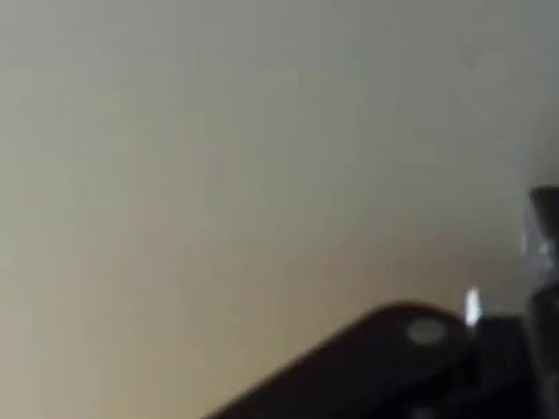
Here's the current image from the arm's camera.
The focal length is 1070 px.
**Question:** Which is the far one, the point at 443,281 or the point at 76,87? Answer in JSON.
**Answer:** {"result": "point at 443,281"}

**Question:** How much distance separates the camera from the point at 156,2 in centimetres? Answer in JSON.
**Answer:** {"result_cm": 40.7}

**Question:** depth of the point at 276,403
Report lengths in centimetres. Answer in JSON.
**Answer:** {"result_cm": 10.8}

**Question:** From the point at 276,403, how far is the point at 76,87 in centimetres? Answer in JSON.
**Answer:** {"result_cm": 28.4}

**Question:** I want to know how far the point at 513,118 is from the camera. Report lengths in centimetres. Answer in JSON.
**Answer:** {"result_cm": 55.1}

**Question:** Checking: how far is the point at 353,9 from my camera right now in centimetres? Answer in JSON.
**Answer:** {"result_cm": 48.1}

